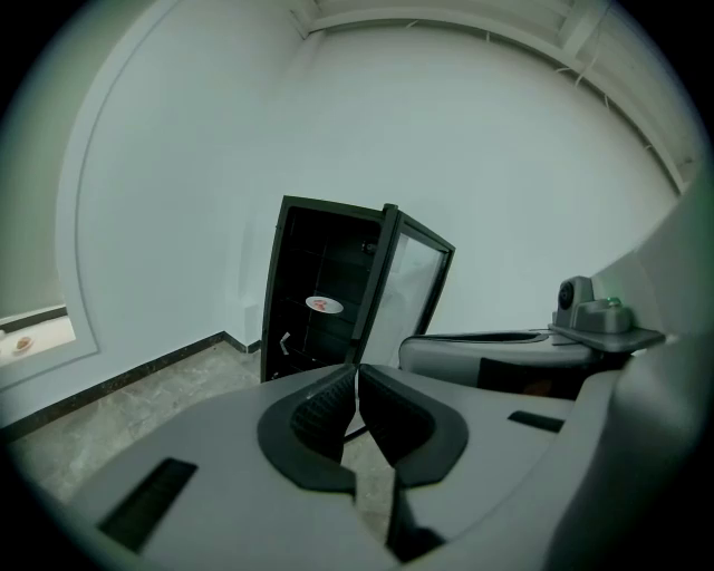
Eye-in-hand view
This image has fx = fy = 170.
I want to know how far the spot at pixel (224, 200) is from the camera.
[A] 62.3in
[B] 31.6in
B
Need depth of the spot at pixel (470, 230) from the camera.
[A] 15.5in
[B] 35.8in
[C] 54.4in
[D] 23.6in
D
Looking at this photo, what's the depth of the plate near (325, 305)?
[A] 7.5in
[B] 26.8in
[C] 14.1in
B
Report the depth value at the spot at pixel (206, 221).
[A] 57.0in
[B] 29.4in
B
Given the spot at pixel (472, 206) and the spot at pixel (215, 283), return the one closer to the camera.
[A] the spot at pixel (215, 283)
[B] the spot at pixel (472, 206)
B
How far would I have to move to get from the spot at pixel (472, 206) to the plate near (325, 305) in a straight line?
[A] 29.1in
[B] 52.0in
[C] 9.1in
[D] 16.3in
A
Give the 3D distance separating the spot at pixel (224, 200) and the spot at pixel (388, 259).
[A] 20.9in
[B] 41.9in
B
